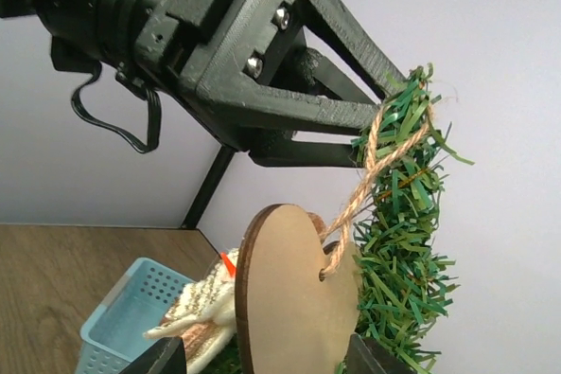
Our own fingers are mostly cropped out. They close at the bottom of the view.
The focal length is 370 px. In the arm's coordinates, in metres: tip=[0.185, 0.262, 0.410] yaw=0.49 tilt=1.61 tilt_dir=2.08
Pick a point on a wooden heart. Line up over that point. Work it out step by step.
Wooden heart: at (296, 319)
Spot straight below the gripper: (261, 365)
Error right in the image ≈ 0.008 m
Error up in the image ≈ 0.017 m
Image right, in the arm's axes = (cos(yaw), sin(yaw)) = (cos(0.49), sin(0.49)) = (0.882, 0.471)
Image up, in the arm's axes = (-sin(yaw), cos(yaw)) = (-0.471, 0.882)
Move = error right * image right + error up * image up = 0.008 * (0.882, 0.471) + 0.017 * (-0.471, 0.882) = (-0.001, 0.019) m
Goal = tip + move = (0.185, 0.262) + (-0.001, 0.019) = (0.184, 0.281) m
Distance to move = sqrt((-0.001)^2 + 0.019^2) = 0.019 m
Lined up to begin with (within 0.02 m)? 0.019 < 0.02, so yes
